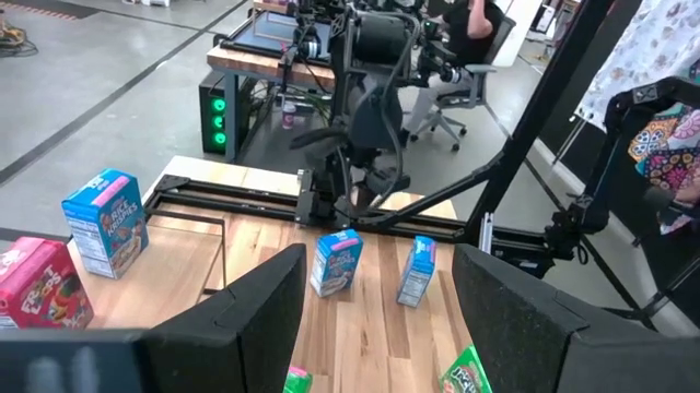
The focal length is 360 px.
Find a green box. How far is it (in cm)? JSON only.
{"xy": [470, 372], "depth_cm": 50.8}
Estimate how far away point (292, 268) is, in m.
0.087
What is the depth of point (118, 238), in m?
0.438
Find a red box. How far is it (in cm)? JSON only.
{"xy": [45, 301], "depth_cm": 33.4}
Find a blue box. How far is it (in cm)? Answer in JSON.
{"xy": [419, 269], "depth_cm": 63.8}
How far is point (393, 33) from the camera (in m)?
0.417
